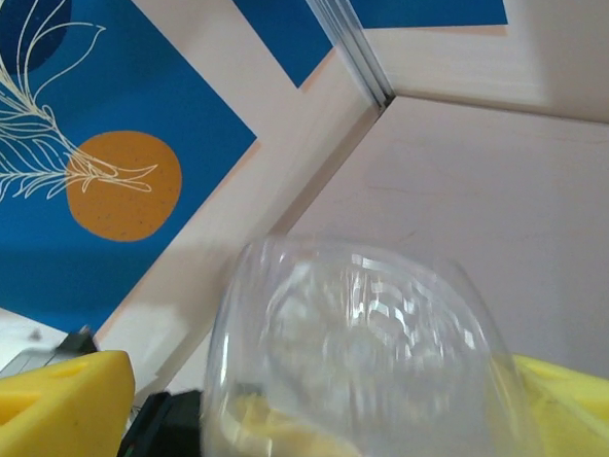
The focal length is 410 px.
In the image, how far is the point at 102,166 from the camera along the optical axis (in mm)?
536

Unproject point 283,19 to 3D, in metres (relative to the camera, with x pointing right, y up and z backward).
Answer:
(-0.032, 0.320, -0.614)

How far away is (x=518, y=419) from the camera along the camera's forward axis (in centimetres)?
7.9

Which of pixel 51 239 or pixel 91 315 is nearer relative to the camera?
pixel 51 239

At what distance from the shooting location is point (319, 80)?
0.69 meters

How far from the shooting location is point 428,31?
0.57 metres

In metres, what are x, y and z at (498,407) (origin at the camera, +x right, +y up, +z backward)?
(0.042, -0.039, -0.087)

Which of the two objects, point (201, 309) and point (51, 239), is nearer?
point (51, 239)

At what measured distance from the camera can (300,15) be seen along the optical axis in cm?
62.9

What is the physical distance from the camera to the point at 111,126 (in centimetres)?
52.5

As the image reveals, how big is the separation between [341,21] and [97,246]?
1.686ft

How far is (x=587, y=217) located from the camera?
0.44 meters

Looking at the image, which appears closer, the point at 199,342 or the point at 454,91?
the point at 454,91

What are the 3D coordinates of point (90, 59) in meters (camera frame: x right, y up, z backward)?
(-0.262, 0.207, -0.486)

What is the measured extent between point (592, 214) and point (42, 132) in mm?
641

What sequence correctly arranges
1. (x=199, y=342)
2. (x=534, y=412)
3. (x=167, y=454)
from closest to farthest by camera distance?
(x=534, y=412)
(x=167, y=454)
(x=199, y=342)

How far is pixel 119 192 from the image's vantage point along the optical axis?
561 millimetres

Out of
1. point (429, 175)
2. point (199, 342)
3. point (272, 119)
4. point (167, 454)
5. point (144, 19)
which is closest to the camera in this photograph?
point (167, 454)

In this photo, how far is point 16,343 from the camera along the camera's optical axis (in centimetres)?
54.8

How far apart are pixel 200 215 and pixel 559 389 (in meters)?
0.62

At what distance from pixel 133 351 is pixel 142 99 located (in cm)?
40.3

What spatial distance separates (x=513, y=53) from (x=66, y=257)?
64.8cm

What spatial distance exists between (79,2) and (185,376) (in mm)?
538
